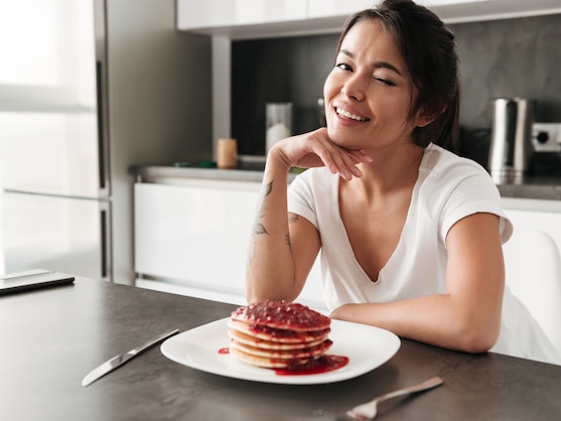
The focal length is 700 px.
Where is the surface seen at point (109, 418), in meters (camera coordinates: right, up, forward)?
(-0.17, -0.21, 0.71)

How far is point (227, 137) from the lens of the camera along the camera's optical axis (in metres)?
3.59

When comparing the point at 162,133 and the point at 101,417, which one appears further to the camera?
the point at 162,133

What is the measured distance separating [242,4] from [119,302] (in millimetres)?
2118

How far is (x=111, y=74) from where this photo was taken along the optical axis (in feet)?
9.99

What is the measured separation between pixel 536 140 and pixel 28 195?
229cm

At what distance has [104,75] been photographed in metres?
3.03

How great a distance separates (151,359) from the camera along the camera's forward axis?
891mm

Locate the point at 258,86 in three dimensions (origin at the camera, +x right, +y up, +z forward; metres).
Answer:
(-0.11, 0.62, 3.50)

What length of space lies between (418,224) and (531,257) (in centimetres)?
26

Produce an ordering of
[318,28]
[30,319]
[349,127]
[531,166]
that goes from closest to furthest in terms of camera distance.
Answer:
1. [30,319]
2. [349,127]
3. [531,166]
4. [318,28]

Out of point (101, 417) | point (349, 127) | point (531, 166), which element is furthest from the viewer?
point (531, 166)

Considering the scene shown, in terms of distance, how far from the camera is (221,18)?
309 cm

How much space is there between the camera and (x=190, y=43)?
11.2 feet

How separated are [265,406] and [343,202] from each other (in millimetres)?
820

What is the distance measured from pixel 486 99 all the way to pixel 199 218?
128 cm

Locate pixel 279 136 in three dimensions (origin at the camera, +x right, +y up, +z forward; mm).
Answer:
(-5, 343, 3244)

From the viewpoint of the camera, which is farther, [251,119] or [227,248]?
[251,119]

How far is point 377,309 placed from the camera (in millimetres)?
1132

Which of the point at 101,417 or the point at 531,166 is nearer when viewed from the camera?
the point at 101,417

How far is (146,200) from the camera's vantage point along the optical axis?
314 centimetres

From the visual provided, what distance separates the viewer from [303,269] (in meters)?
1.47

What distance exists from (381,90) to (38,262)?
242 centimetres
